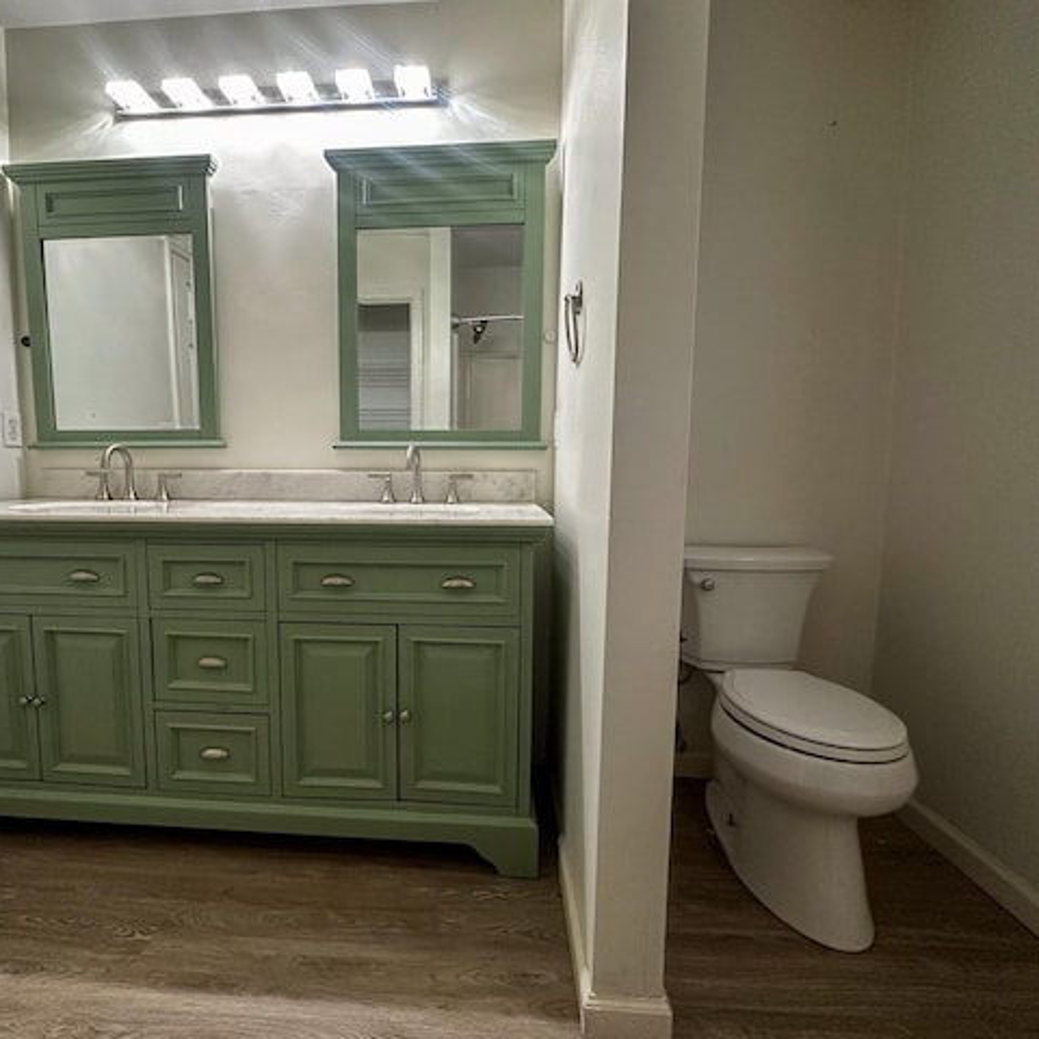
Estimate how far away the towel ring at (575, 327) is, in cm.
131.2
